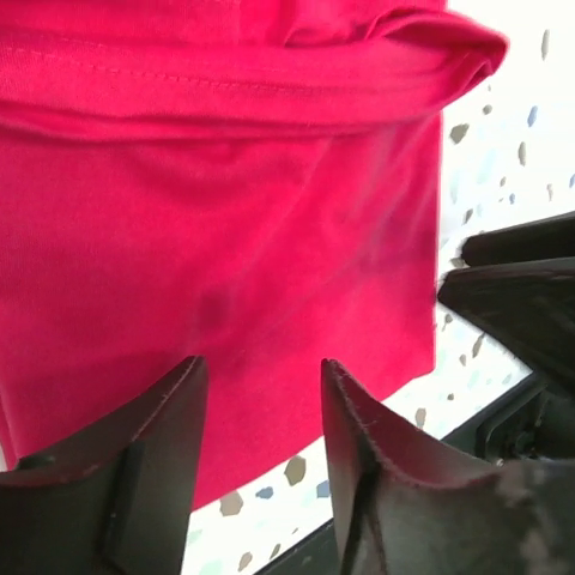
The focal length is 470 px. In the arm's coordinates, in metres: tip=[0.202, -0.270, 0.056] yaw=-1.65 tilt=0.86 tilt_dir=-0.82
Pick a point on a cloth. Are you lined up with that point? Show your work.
Cloth: at (156, 182)
Spot straight below the gripper: (201, 335)
Offset right in the image ≈ -0.017 m
Offset up in the image ≈ 0.057 m
Image right, in the arm's axes = (cos(yaw), sin(yaw)) = (cos(-1.65), sin(-1.65)) = (-0.079, -0.997)
Image up, in the arm's axes = (-sin(yaw), cos(yaw)) = (0.997, -0.079)
Move = offset right × image right + offset up × image up = -0.017 × (-0.079, -0.997) + 0.057 × (0.997, -0.079) = (0.058, 0.012) m
Target = tip + move = (0.202, -0.270) + (0.058, 0.012) = (0.260, -0.258) m
Length of the move = √(0.058² + 0.012²) = 0.059 m
Lined up (within 0.02 m)? 0.059 ≥ 0.02, so no
